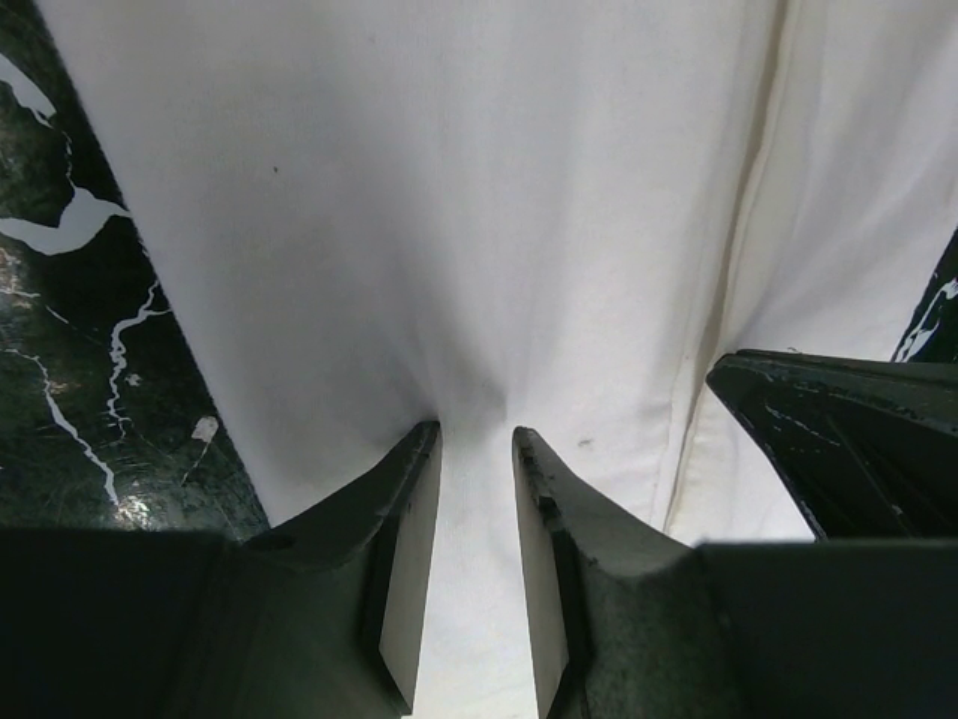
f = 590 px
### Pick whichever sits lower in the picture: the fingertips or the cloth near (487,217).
the fingertips

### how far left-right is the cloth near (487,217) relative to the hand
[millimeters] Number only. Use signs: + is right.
3

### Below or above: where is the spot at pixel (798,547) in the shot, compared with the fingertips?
below

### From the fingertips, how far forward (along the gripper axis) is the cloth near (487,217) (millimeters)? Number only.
21

